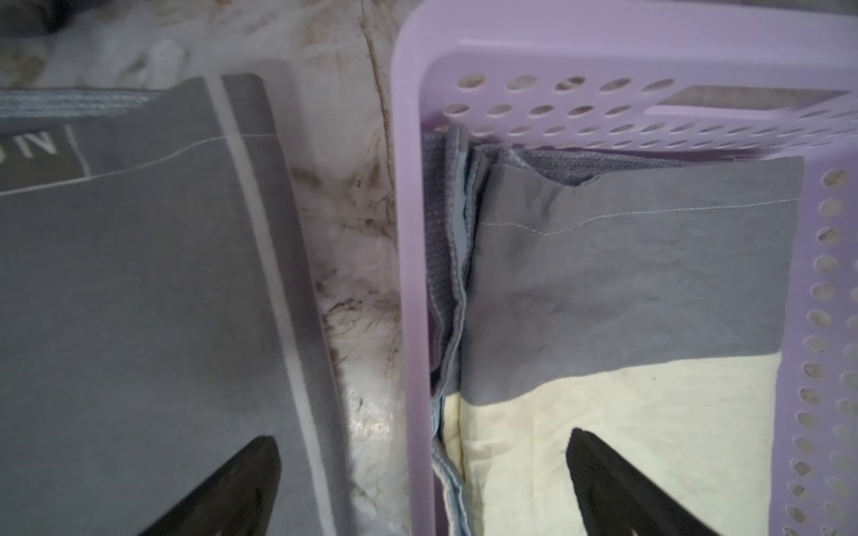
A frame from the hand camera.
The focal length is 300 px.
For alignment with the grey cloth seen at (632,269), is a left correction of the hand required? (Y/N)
N
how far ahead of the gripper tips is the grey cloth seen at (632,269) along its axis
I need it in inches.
2.4 in
